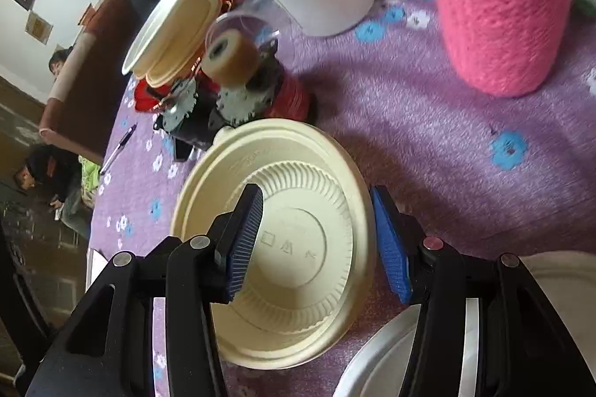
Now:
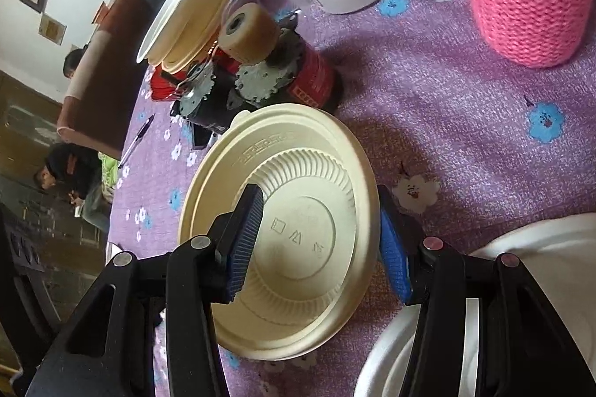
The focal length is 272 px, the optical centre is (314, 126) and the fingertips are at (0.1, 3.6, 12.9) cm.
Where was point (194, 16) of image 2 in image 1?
[179, 32]
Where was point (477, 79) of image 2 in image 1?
[445, 108]
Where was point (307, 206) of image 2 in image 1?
[297, 217]
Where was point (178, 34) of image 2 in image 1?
[163, 49]
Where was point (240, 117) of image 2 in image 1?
[227, 132]
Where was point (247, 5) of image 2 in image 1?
[230, 30]
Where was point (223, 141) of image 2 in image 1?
[214, 151]
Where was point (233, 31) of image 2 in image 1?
[216, 56]
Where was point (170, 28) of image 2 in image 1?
[156, 43]
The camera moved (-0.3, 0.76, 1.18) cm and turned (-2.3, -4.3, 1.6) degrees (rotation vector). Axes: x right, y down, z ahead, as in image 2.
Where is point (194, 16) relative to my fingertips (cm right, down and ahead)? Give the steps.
Same point in image 1: (179, 32)
Lens distortion: too large to triangulate
Depth by eye ≈ 24.7 cm
Right of the camera ≈ -12.5 cm
Down from the camera ≈ -11.5 cm
From the fingertips = (right, down, depth) - fingertips = (-12.5, -11.5, 24.7) - (0.1, 3.6, 12.9) = (-12.6, -15.1, 11.8) cm
Would closing now pinch that exact spot? no
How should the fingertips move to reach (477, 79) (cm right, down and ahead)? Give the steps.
Same point in image 1: (445, 108)
Lens distortion: too large to triangulate
Depth by eye ≈ 14.2 cm
Right of the camera ≈ 9.9 cm
Down from the camera ≈ -2.9 cm
From the fingertips = (right, down, depth) - fingertips = (9.9, -2.9, 14.2) - (0.1, 3.6, 12.9) = (9.8, -6.5, 1.3) cm
Would closing now pinch that exact spot? no
